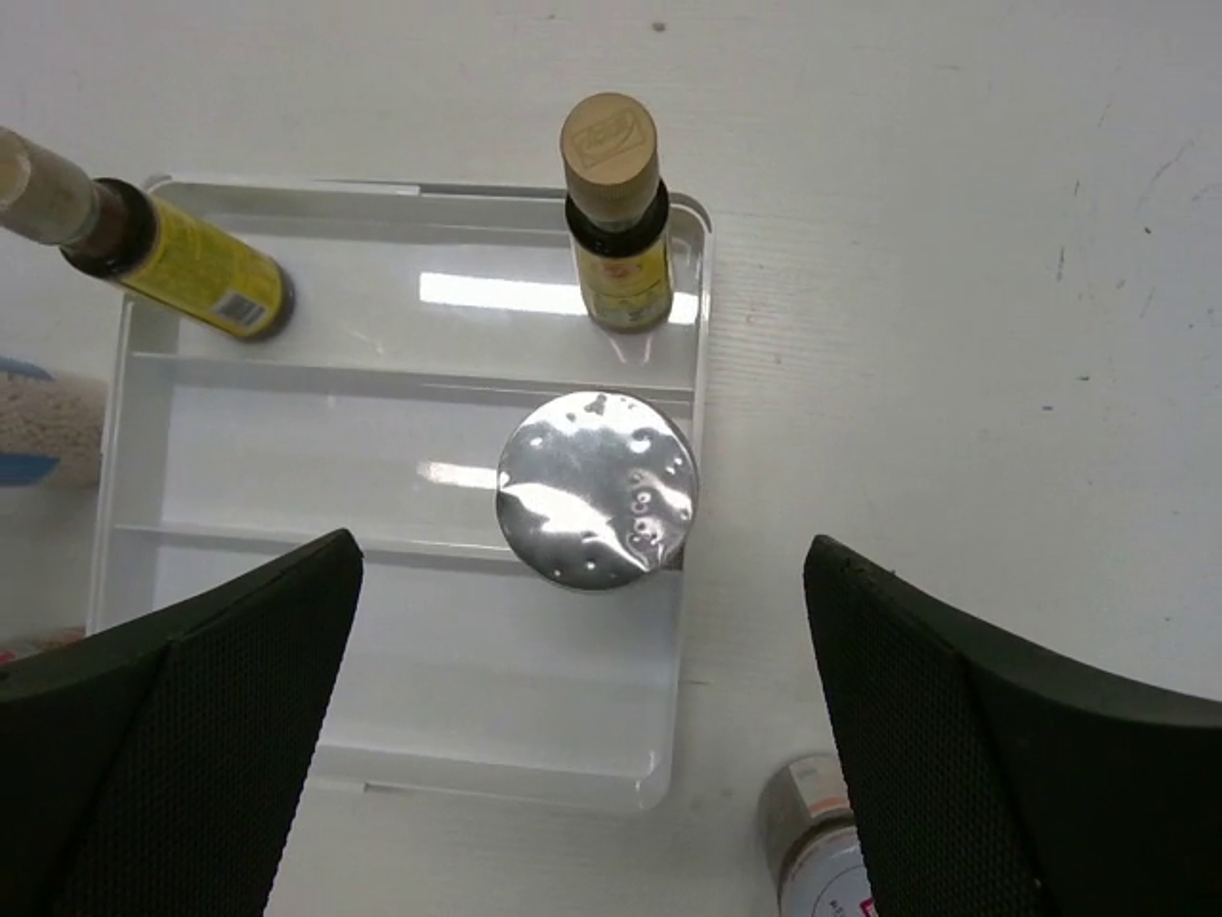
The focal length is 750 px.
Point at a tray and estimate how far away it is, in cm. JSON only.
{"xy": [499, 682], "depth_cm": 35.9}
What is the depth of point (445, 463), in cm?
36.6
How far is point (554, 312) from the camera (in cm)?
36.6
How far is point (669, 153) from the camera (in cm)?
37.2
